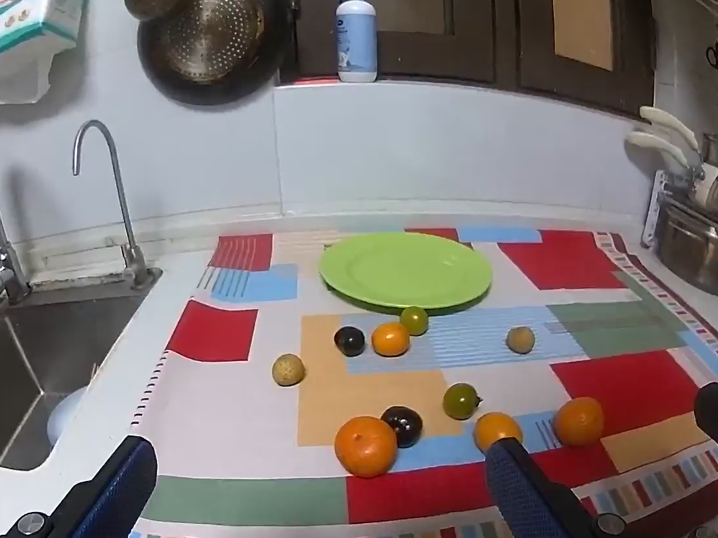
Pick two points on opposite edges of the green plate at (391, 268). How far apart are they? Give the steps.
Actual size ≈ 21.5 cm
Edge pixels: (319, 266), (492, 274)
Size in pixels = √((492 - 319)² + (274 - 266)²) = 173 px
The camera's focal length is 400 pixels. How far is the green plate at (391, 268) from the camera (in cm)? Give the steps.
Distance from the camera = focal length × actual size / size in pixels = 400 × 21.5 / 173 = 49.7 cm
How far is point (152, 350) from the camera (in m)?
0.388
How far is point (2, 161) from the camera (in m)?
0.511
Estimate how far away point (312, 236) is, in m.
0.591
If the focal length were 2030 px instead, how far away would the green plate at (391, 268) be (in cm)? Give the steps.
Distance from the camera = focal length × actual size / size in pixels = 2030 × 21.5 / 173 = 252.3 cm
